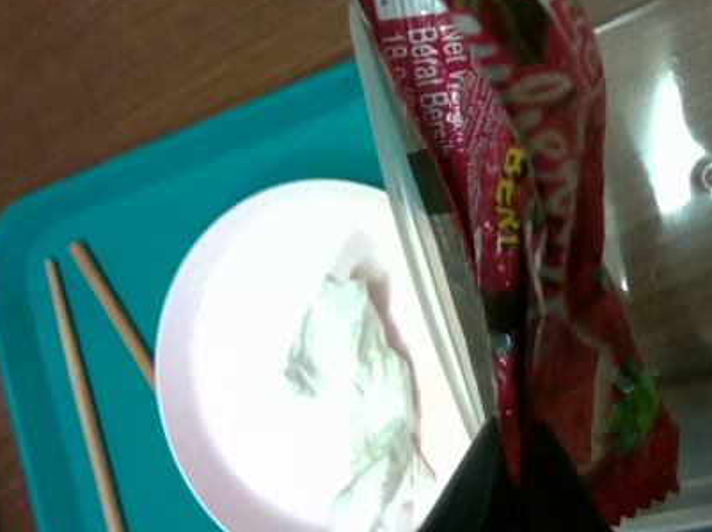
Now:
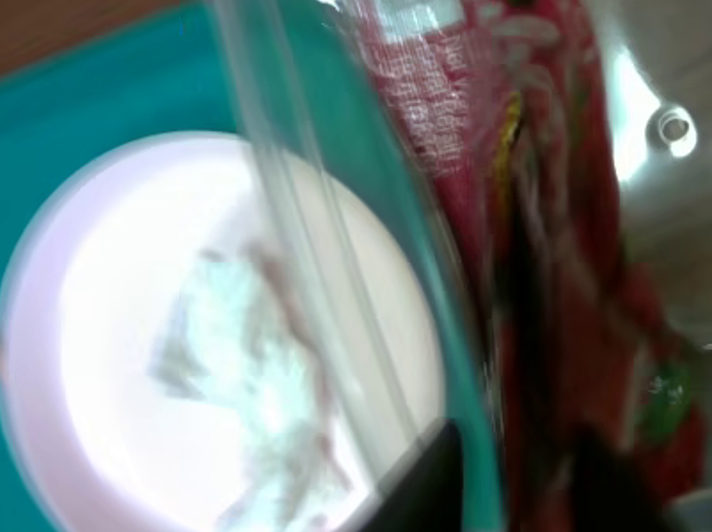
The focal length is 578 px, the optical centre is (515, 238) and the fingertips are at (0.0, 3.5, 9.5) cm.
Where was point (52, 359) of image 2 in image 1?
[188, 362]
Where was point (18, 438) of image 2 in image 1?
[166, 434]
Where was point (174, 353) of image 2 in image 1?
[304, 359]
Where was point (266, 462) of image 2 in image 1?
[371, 452]
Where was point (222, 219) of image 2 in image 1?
[339, 248]
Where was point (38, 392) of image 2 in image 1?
[177, 392]
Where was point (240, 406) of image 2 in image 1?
[352, 405]
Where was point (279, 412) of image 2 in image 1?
[382, 410]
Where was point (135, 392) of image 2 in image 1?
[263, 391]
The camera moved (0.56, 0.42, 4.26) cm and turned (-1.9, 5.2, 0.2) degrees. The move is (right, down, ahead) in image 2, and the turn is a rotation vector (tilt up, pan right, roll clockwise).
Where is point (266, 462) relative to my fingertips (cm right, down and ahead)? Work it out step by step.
Same point in image 1: (371, 452)
Lens distortion: small
With the camera's turn undone = (371, 452) rotated by (1.9, -5.2, -0.2) degrees = (317, 437)
Shift in x = 317 − 266 = 51 px
Pixels from centre = 317 − 515 = -198 px
Depth = (focal length × move right − pixels from centre × move ahead) / shift = (578 × 0.56 − (-198) × 4.26) / 51 = (323.68 − (-843.48)) / 51 = 1167.16 / 51 = 22.9 cm
Right of the camera = (x − centre x) × depth / focal length = (266 − 515) × 22.9 / 578 = -9.9 cm
Down from the camera = (y − centre y) × depth / focal length = (462 − 238) × 22.9 / 578 = 8.9 cm
Offset = (right, down, depth) − fingertips = (-9.9, 8.9, 22.9) − (0.0, 3.5, 9.5) = (-9.9, 5.4, 13.4) cm
Between the fingers? no
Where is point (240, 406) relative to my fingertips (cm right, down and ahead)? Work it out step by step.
Same point in image 1: (352, 405)
Lens distortion: small
With the camera's turn undone = (352, 405) rotated by (1.9, -5.2, -0.2) degrees = (296, 390)
Shift in x = 296 − 240 = 56 px
Pixels from centre = 296 − 515 = -219 px
Depth = (focal length × move right − pixels from centre × move ahead) / shift = (578 × 0.56 − (-219) × 4.26) / 56 = (323.68 − (-932.94)) / 56 = 1256.62 / 56 = 22.4 cm
Right of the camera = (x − centre x) × depth / focal length = (240 − 515) × 22.4 / 578 = -10.7 cm
Down from the camera = (y − centre y) × depth / focal length = (406 − 238) × 22.4 / 578 = 6.5 cm
Offset = (right, down, depth) − fingertips = (-10.7, 6.5, 22.4) − (0.0, 3.5, 9.5) = (-10.7, 3.0, 12.9) cm
Between the fingers? no
